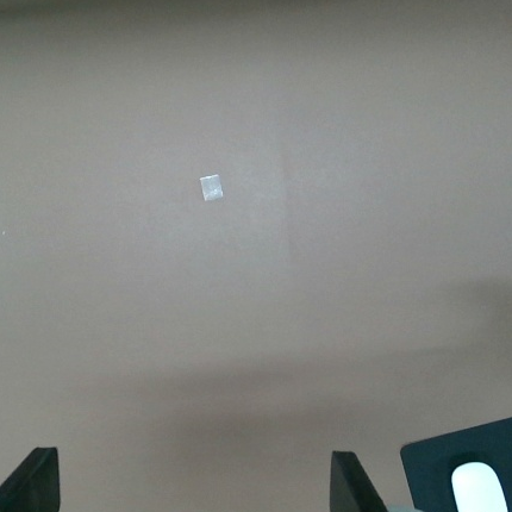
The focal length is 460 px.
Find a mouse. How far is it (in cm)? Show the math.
Position in the image: (479, 495)
Edge pixels: (458, 508), (504, 497)
Span in pixels = sqrt((504 - 458)^2 + (508 - 497)^2) = 47 px
True span ≈ 5.8 cm
Depth = focal length * true span / span in pixels = 460 * 5.8 / 47 = 56.8 cm
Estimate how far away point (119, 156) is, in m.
0.59
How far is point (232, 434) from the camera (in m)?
0.60
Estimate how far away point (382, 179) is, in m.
0.57
